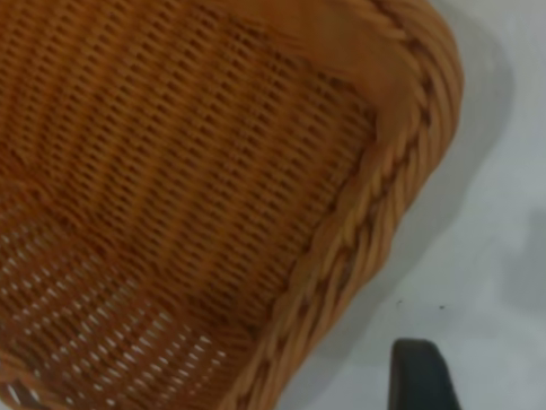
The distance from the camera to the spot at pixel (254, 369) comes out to 211 millimeters.
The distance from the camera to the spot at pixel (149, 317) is 311 millimeters.
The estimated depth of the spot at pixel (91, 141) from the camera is 334 millimeters.
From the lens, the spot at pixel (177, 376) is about 292 millimeters away.
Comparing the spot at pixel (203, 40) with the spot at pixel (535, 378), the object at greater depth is the spot at pixel (203, 40).
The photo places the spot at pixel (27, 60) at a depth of 347 millimeters.
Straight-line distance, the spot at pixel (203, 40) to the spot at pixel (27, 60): 100 millimeters.
